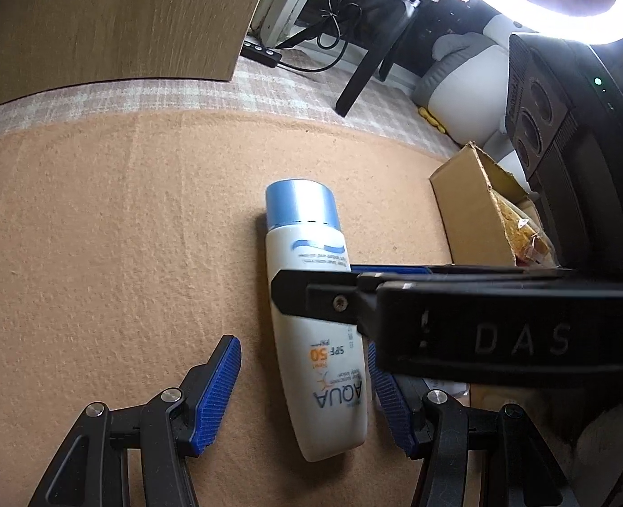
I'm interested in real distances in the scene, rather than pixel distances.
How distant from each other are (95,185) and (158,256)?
64 mm

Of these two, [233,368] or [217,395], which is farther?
[233,368]

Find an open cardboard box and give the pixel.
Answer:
(474, 217)

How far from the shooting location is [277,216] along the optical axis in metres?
0.133

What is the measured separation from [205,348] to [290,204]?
0.081 m

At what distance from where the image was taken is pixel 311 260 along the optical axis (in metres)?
0.120

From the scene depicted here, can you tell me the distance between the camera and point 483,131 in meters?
0.344

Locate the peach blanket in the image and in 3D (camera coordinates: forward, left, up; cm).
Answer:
(101, 254), at (11.2, 10.7, 0.1)

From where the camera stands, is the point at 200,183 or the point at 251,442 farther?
the point at 200,183

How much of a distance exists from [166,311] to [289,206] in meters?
0.079

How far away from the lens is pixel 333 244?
0.128 meters

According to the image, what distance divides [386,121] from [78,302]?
34.3 cm

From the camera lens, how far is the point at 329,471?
118 millimetres

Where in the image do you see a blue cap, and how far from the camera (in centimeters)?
(302, 205), 13.1 centimeters

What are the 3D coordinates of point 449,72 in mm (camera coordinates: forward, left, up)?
(319, -211, 279)

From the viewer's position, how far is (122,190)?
5.12 inches

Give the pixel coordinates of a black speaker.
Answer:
(541, 114)

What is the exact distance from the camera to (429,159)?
303 mm

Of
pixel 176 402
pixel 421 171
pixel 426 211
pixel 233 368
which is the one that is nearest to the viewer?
pixel 176 402

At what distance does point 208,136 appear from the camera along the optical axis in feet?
0.565

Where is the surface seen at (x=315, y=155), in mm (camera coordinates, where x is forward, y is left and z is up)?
(209, -3, 77)
